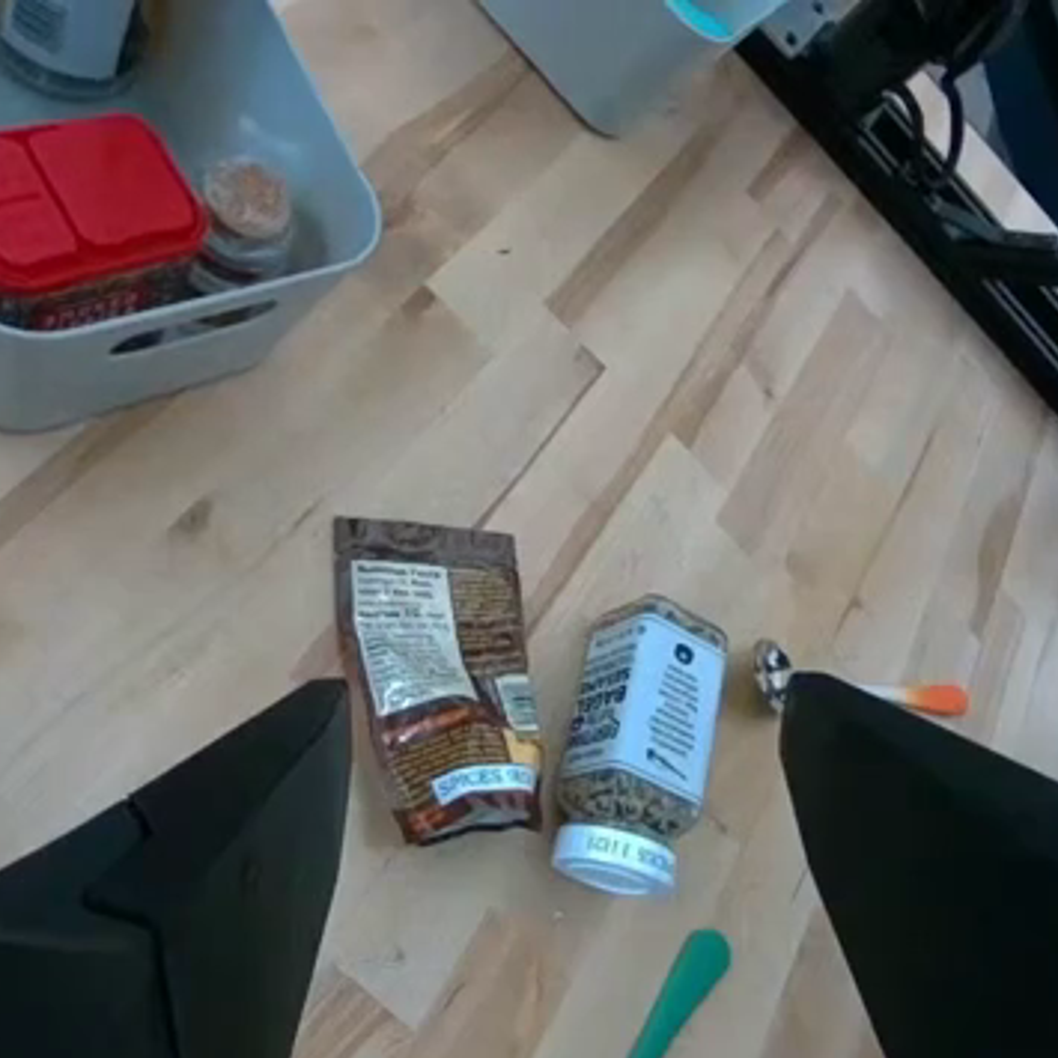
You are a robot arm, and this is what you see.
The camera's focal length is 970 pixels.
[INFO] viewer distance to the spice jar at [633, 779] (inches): 13.6
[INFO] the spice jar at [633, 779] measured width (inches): 2.1
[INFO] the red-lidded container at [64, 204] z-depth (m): 0.261
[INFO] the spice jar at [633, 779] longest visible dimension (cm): 10.9
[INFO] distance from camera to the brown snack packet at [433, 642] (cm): 36.4
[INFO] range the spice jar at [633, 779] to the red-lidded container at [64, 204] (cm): 25.8
